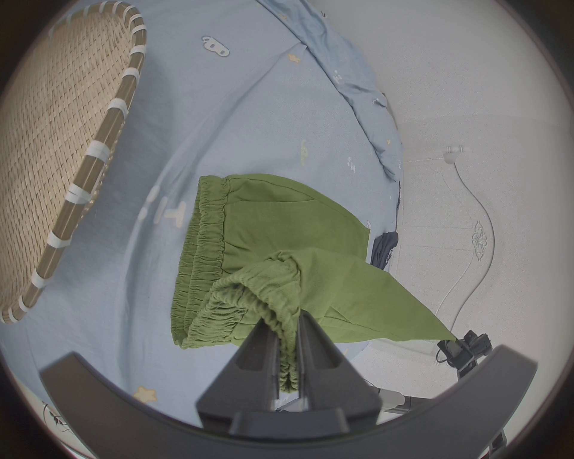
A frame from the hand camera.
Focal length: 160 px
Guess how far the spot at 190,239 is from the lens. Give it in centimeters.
The camera is 14.0 cm from the spot at 190,239.
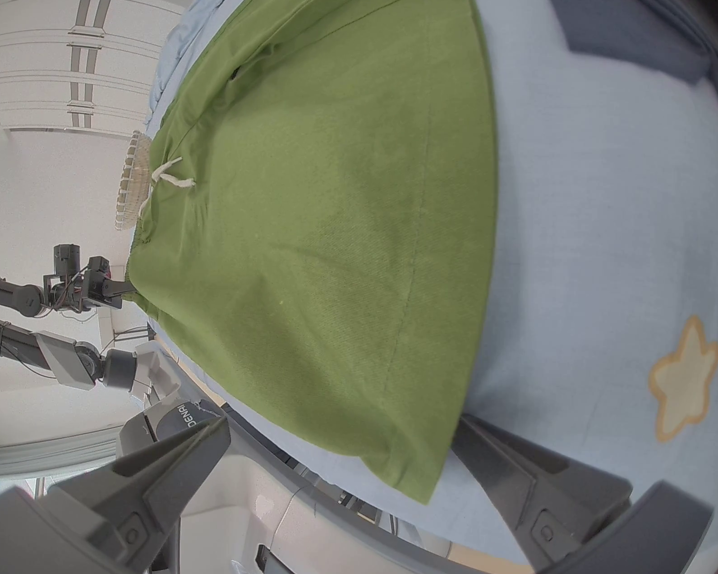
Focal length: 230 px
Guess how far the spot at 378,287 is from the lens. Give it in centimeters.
The camera is 8.8 cm from the spot at 378,287.
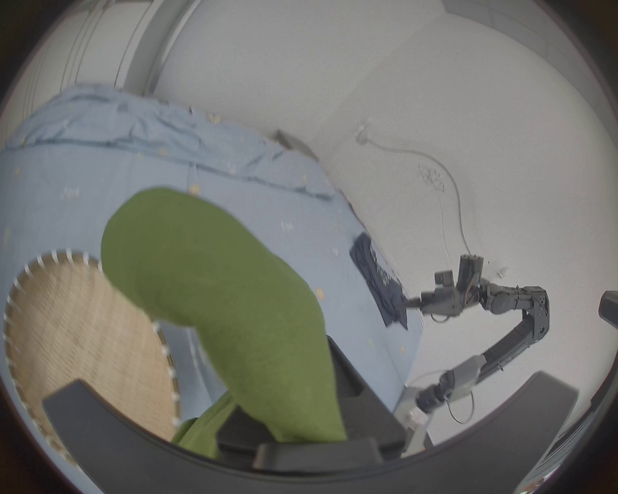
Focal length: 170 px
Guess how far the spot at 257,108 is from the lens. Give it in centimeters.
The camera is 114.8 cm from the spot at 257,108.
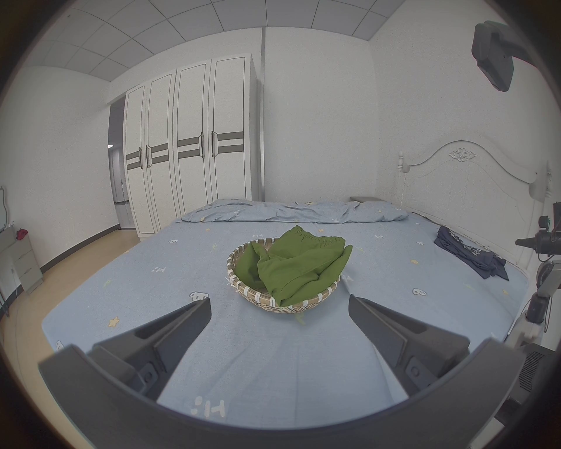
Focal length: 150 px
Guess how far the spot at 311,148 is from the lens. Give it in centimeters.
The camera is 172.9 cm from the spot at 311,148.
